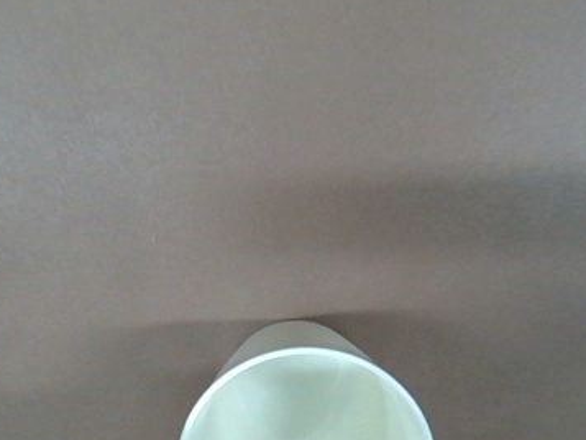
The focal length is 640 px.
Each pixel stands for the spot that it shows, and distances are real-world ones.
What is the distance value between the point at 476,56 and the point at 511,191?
5.5 cm

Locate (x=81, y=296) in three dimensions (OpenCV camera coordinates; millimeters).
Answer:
(-88, 32, 258)

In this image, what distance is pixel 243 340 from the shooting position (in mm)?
262

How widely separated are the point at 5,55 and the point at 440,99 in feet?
0.563

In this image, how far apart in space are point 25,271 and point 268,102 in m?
0.120

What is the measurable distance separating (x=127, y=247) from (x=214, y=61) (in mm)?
81

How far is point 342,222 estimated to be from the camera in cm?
26.1

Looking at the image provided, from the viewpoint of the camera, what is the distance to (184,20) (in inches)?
9.94

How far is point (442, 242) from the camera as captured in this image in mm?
263

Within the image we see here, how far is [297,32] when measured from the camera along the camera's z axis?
0.255 meters

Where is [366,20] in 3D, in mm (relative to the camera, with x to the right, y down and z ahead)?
(28, -77, 256)

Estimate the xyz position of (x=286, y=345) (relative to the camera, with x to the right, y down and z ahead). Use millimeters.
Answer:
(-2, 39, 194)

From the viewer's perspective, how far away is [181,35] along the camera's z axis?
0.253 meters

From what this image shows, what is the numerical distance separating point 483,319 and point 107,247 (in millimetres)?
159

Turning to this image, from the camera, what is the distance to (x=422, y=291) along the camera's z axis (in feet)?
0.867

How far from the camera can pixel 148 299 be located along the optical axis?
259 mm

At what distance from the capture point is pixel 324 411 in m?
0.263

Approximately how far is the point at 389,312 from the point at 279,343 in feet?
0.258
